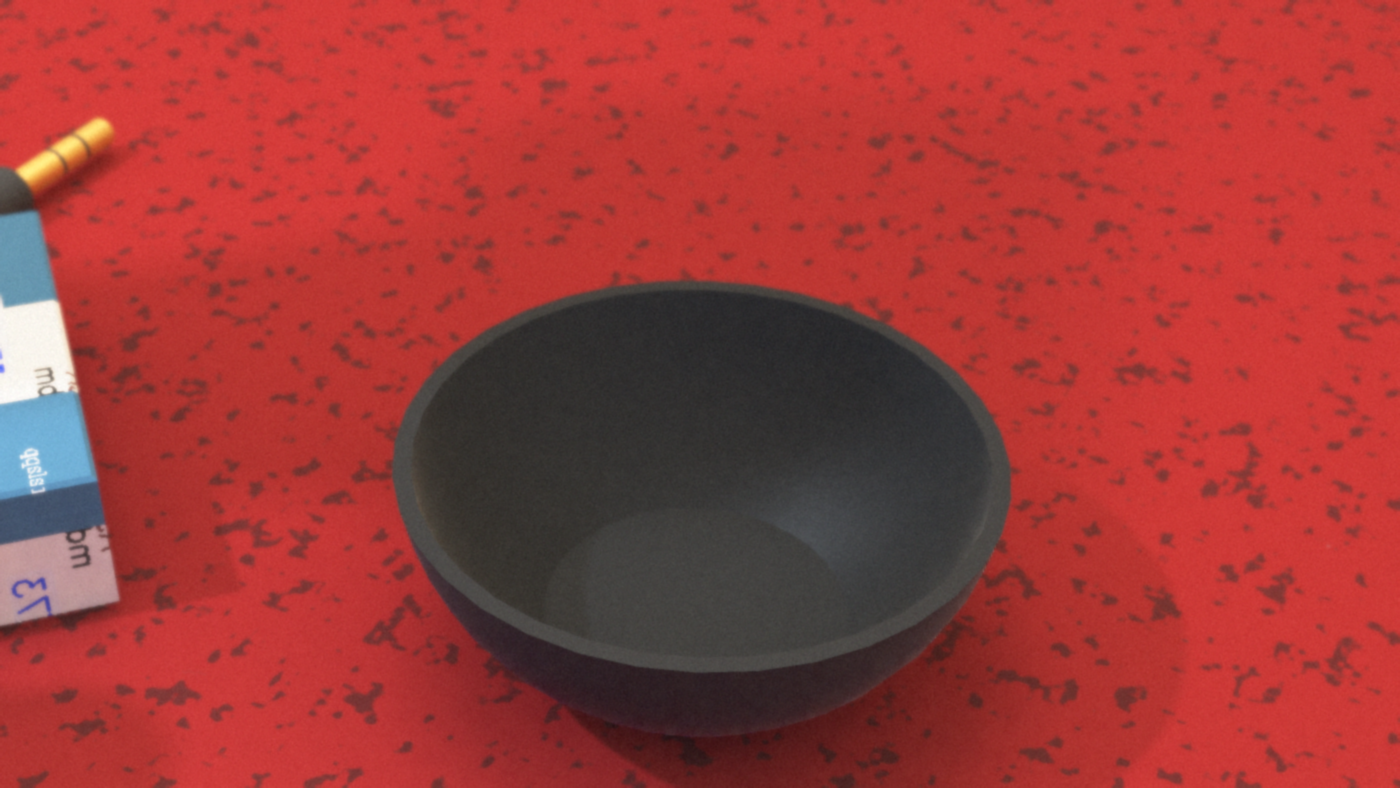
camera to the bowl located at (700,501) distance pls
[a] 241 mm
[b] 589 mm
[c] 377 mm
[c] 377 mm
Between the surface at (1091,112) and the plug located at (51,166), what's the distance?
[a] 241 mm
[b] 376 mm
[a] 241 mm
Would you say the surface at (950,491) sits under 700 mm away from the camera?
[a] Yes
[b] No
[a] Yes
At what distance from the camera does the plug located at (51,166) appear?
[a] 1250 mm
[b] 455 mm
[c] 754 mm
[d] 2072 mm
[b] 455 mm
Where along the depth axis is the surface at (1004,499), counting from the camera?
[a] 199 mm
[b] 329 mm
[b] 329 mm
Checking: how far is the surface at (600,321) from my camera right now?
[a] 371 mm
[b] 177 mm
[c] 122 mm
[d] 256 mm
[a] 371 mm
